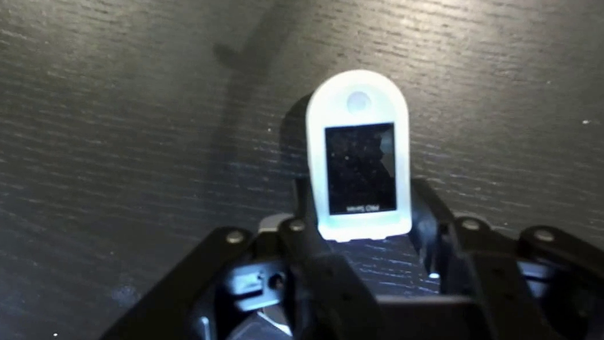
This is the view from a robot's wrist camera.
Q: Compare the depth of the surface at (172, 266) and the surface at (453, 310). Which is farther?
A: surface at (172, 266)
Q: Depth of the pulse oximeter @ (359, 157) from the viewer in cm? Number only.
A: 14.5
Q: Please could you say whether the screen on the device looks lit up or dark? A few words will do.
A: Dark, not lit up.
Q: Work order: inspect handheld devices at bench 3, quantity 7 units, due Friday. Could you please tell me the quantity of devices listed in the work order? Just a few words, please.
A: 7 units
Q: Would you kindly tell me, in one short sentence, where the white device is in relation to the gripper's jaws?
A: The white device is between the gripper's two jaws.
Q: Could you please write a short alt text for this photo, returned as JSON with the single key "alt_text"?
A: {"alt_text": "A small white device with a dark screen at the jaws of a black robotic gripper, above a dark wood-grain surface."}
